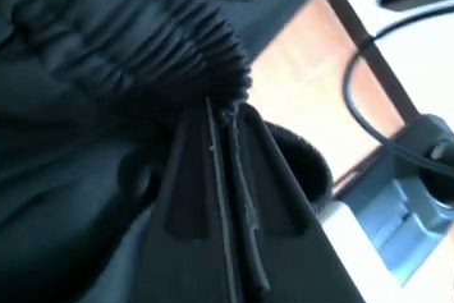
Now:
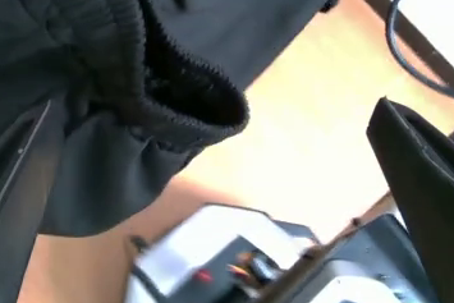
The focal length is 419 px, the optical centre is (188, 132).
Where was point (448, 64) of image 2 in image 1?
[372, 52]
